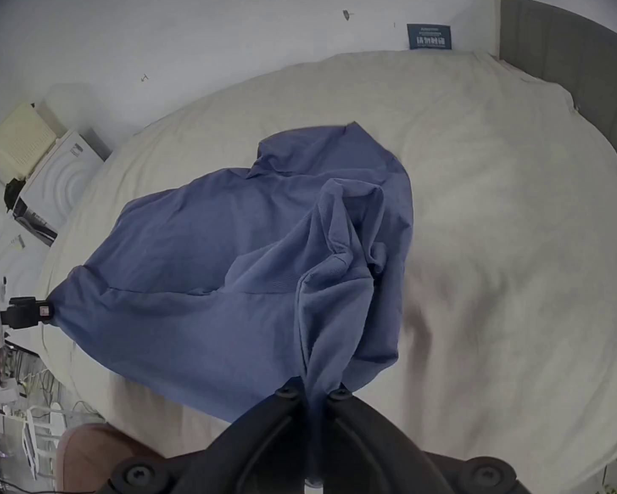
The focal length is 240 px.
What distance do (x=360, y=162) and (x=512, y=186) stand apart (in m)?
0.212

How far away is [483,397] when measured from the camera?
146 millimetres

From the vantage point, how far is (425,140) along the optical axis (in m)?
0.323

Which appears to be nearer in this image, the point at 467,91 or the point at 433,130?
the point at 433,130

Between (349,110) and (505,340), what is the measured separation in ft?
1.487

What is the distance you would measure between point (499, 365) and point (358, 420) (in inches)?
7.48

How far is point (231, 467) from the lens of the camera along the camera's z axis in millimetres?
41

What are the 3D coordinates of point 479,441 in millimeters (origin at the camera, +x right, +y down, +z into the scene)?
(150, 163, 124)

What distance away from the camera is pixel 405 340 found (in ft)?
0.641

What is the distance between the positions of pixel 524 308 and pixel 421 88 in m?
0.486

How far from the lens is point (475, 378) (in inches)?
6.20

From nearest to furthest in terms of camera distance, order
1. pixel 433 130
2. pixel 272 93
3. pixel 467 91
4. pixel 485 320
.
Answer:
pixel 485 320 → pixel 433 130 → pixel 467 91 → pixel 272 93

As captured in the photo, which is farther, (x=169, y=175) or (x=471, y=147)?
(x=169, y=175)

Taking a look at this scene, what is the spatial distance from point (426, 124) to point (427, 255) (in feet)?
0.825

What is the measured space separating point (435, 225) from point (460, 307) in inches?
3.77

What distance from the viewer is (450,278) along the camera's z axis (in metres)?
0.213

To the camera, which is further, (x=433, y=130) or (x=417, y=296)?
(x=433, y=130)

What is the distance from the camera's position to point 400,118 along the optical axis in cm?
37.0

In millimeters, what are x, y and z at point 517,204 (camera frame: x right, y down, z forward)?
(261, -62, 226)

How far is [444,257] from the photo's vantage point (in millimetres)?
226

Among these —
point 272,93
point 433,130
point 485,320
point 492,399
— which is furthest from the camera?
point 272,93

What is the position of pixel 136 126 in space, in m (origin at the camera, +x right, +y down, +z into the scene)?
(-1.015, -0.745, 1.093)

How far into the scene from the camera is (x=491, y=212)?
23.4cm
